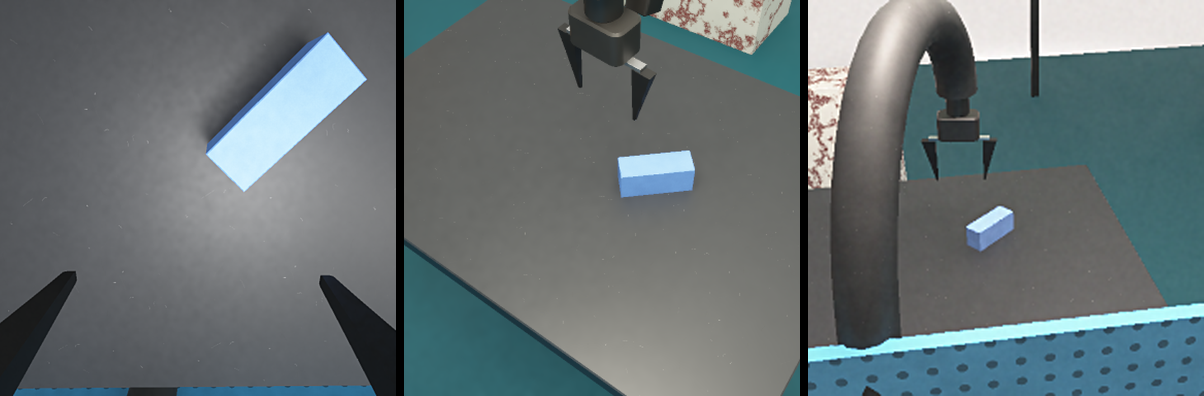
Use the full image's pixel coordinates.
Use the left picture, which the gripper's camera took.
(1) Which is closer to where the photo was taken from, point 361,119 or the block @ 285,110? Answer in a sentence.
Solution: I'd say the block @ 285,110.
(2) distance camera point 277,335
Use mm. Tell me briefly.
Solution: Roughly 339 millimetres from the viewpoint.
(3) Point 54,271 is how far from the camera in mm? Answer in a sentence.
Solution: It's about 328 millimetres away.
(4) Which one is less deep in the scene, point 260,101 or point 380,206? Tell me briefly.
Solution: point 260,101
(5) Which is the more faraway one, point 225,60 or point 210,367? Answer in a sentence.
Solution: Point 210,367 is the more distant one.
